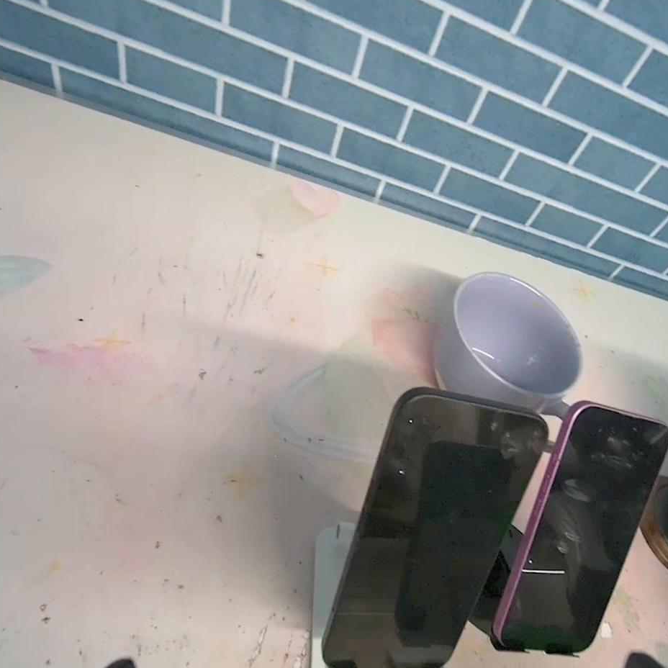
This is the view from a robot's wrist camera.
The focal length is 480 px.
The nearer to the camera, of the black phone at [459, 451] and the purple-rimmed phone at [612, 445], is the black phone.
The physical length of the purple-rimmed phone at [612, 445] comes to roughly 14.5 centimetres.
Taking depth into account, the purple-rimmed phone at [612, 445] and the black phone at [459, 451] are 12.2 centimetres apart.
